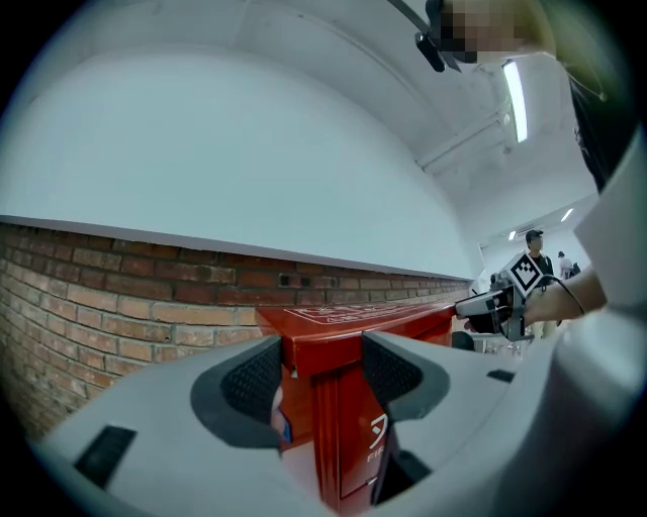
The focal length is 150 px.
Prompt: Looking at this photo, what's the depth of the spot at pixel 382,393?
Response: 82 mm

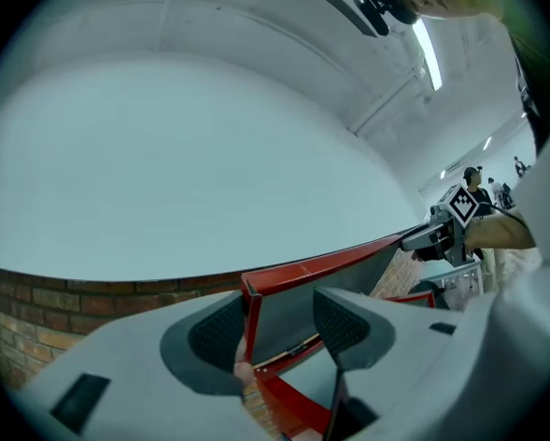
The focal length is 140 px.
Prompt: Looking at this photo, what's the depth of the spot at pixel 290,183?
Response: 476 mm

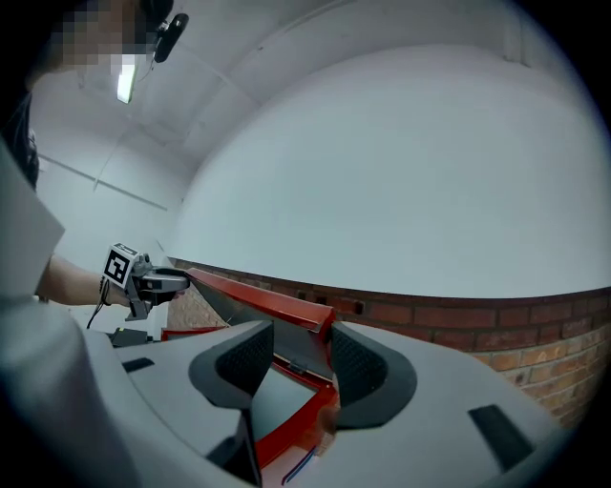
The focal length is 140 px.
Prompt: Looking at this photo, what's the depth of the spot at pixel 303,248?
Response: 366 mm

